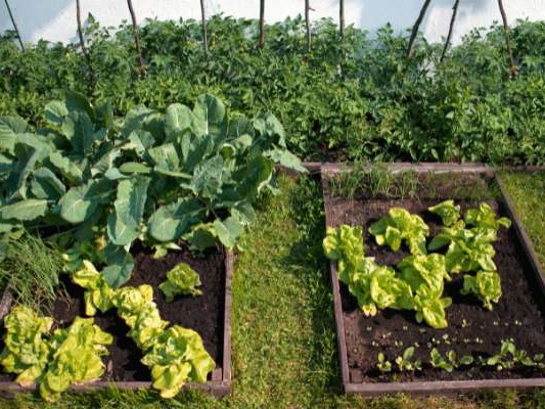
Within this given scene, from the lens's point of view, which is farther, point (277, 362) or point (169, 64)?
point (169, 64)

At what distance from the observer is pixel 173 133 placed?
4677mm

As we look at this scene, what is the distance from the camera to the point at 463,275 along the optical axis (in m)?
4.68

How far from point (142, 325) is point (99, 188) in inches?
39.4

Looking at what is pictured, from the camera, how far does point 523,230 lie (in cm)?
493

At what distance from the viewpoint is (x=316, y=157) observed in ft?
18.2

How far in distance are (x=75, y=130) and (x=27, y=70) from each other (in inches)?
48.0

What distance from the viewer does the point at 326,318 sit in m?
4.47

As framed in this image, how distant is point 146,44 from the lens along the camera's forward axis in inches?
226

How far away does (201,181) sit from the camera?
178 inches

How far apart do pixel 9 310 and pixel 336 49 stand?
10.7 ft

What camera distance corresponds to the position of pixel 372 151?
17.9 ft

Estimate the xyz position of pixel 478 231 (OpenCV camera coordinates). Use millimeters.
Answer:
(1451, 191, 4766)

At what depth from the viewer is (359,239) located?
184 inches

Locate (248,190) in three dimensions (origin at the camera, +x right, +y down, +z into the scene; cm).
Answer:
(-17, -10, 471)

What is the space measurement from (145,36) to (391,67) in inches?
83.2

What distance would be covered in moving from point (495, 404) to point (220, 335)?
5.63 ft

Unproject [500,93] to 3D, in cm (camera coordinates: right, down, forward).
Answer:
(183, -89, 543)

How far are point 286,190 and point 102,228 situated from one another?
150 centimetres

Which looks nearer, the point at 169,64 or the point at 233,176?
the point at 233,176

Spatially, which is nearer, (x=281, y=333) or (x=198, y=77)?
(x=281, y=333)
